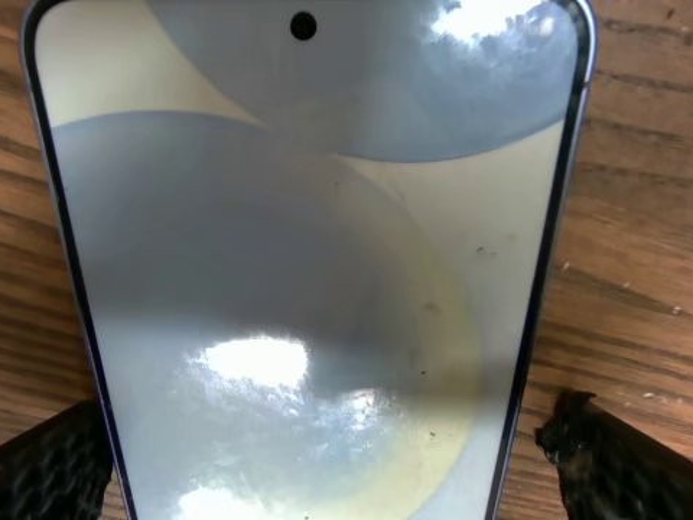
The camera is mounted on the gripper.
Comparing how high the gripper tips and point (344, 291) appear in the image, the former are lower.
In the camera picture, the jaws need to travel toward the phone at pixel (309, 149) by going up.
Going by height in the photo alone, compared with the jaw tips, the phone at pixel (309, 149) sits higher.
